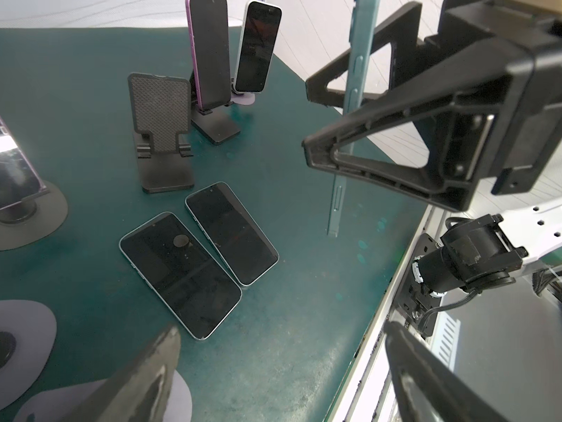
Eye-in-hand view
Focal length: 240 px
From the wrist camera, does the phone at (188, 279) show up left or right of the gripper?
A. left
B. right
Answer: A. left
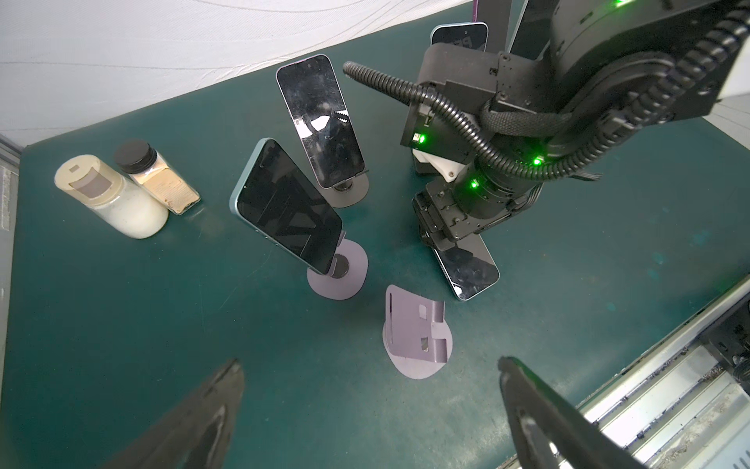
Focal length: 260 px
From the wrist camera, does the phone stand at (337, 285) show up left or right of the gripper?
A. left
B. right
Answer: A. left
